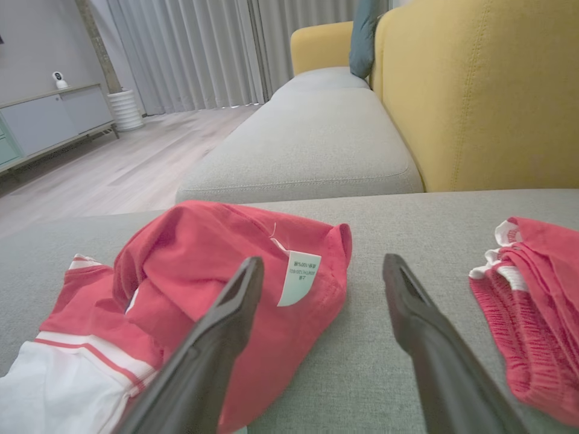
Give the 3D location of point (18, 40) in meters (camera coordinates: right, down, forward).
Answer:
(-2.154, -1.412, 2.555)

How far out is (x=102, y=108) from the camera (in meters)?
2.90

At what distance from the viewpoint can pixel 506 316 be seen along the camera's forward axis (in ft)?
0.65

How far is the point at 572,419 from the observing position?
130 mm

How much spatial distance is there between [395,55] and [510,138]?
68.4 cm

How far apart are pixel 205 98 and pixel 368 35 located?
8.952 ft

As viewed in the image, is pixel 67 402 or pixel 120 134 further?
pixel 120 134

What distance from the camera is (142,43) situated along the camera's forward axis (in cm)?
366.8

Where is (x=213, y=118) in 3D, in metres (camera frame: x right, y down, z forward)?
(-0.787, -1.025, 3.288)

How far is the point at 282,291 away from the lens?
0.18 metres

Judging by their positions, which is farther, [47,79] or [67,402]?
[47,79]

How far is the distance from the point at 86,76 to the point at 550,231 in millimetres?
3946

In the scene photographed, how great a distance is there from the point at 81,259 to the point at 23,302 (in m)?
0.10

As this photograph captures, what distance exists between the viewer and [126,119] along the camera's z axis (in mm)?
3259

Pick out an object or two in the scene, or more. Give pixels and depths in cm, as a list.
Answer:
- white label (300, 276): 18.4 cm

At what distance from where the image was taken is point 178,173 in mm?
1874

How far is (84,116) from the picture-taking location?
270.4 centimetres

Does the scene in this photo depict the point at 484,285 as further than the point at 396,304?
Yes
